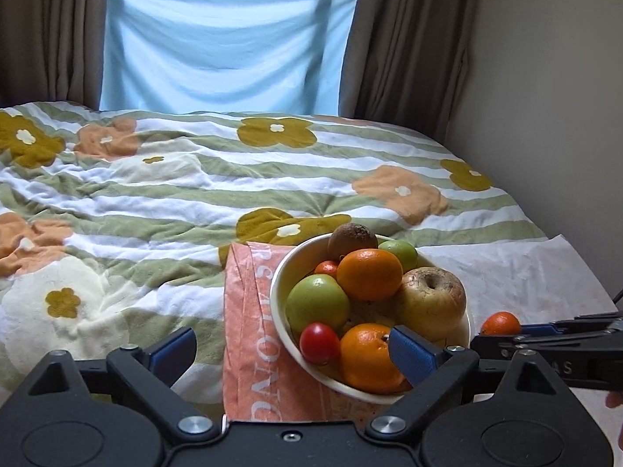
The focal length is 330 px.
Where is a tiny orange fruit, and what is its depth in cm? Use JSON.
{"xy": [502, 322], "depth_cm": 20.0}
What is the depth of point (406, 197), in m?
0.88
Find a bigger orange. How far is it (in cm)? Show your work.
Location: (368, 273)
Endpoints: (369, 248), (369, 300)
Size in pixels = 300 − 248 = 52 px
Actual size ≈ 4.4 cm
Depth = focal length × actual size ÷ size in pixels = 330 × 4.4 ÷ 52 = 27.9 cm
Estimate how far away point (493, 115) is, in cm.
113.8
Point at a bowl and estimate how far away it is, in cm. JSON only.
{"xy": [299, 263], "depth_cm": 33.3}
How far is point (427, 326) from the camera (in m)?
0.27
